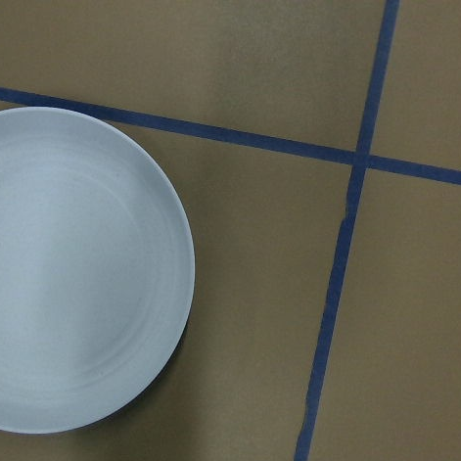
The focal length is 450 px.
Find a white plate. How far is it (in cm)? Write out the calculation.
Pixel: (36, 263)
Edges: (36, 108), (36, 433)
Span in pixels = 433 − 108 = 325 px
Actual span ≈ 22.7 cm
Depth = focal length × actual span ÷ span in pixels = 450 × 22.7 ÷ 325 = 31.4 cm
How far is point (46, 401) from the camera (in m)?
0.326
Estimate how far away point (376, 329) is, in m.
0.330
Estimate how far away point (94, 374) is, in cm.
33.0
